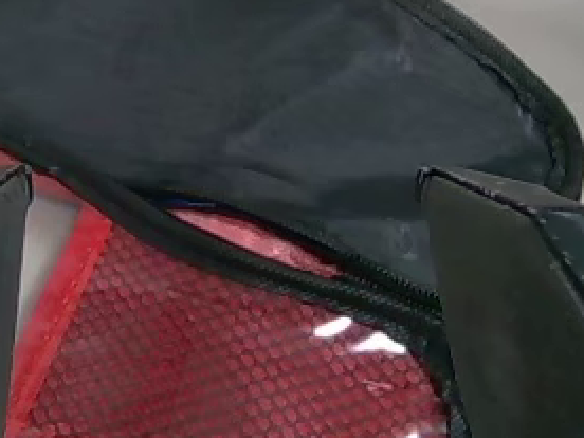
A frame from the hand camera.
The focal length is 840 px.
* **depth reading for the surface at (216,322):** 9 inches
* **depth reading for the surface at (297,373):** 9 inches
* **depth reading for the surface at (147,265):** 9 inches
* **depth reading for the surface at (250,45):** 12 inches
